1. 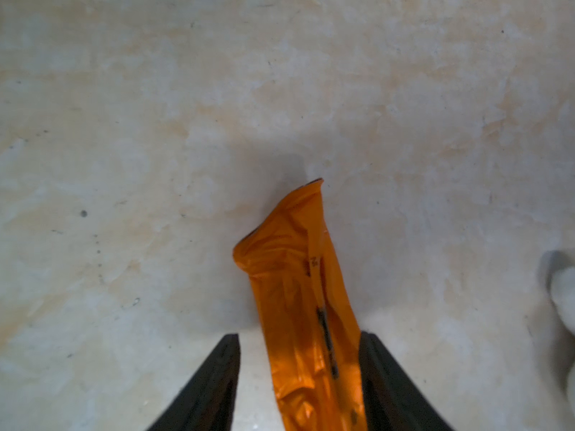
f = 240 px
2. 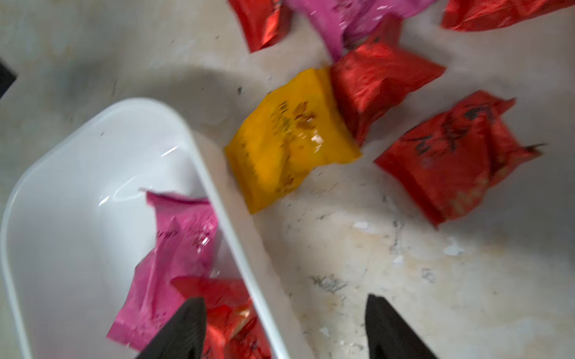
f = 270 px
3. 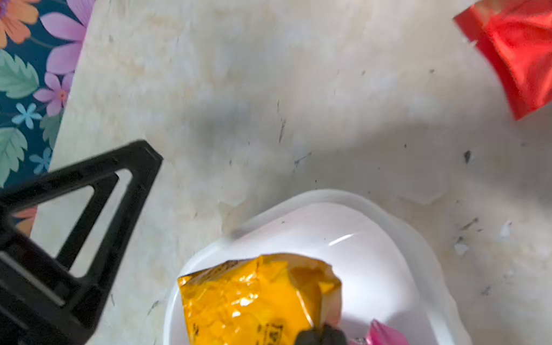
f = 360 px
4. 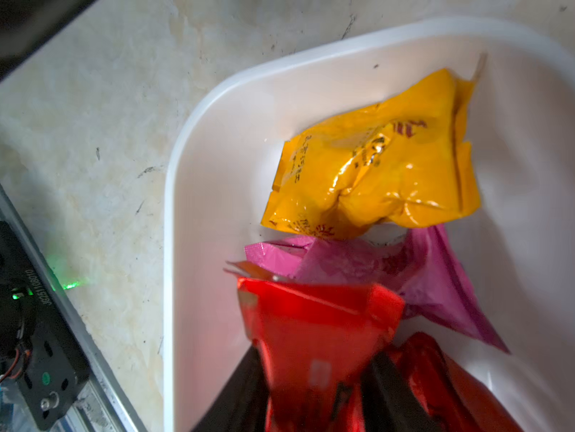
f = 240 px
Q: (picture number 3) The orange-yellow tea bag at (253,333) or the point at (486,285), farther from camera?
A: The point at (486,285)
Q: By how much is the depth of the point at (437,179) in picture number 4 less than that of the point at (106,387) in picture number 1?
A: 40 millimeters
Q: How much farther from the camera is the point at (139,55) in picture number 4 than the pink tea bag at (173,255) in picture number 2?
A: 42 millimeters
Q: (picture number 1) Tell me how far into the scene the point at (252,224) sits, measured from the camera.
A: 140 millimeters
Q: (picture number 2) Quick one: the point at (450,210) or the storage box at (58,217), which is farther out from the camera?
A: The storage box at (58,217)
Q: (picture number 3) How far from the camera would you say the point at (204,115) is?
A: 311 millimeters
